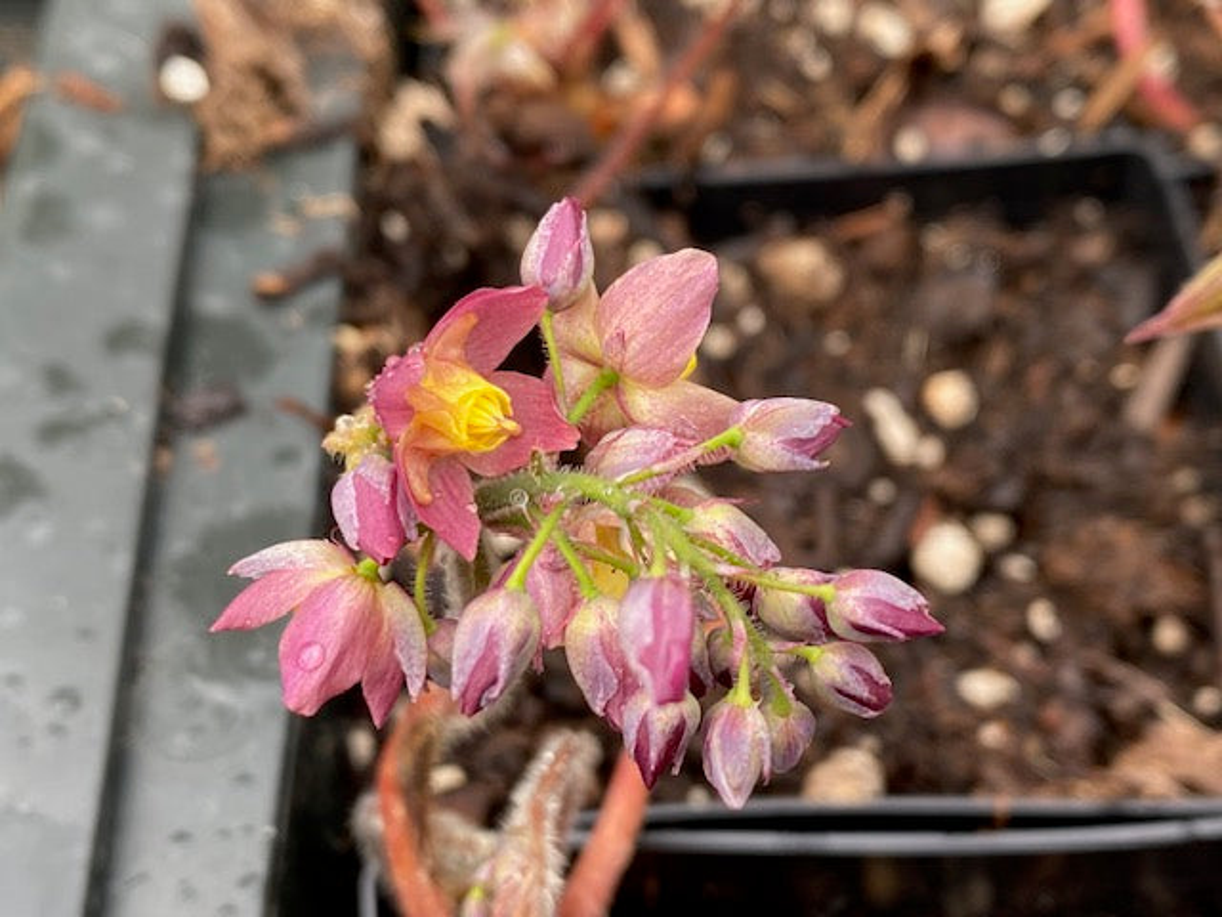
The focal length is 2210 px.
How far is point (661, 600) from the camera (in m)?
0.125
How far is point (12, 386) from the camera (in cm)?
20.0
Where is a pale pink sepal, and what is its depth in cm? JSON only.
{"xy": [657, 316], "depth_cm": 14.2}
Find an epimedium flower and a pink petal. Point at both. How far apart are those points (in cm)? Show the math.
Epimedium flower: at (466, 409), depth ≈ 13.5 cm
Pink petal: at (327, 642), depth ≈ 13.8 cm
Difference across the image ≈ 1.7 cm
Depth difference = 13.8 − 13.5 = 0.3 cm
Straight-line distance = √(difference across the image² + depth difference²) = √(1.7² + 0.3²) = 1.7 cm
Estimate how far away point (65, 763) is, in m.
0.177
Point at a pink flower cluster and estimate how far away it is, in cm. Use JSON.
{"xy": [581, 528], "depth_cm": 14.2}
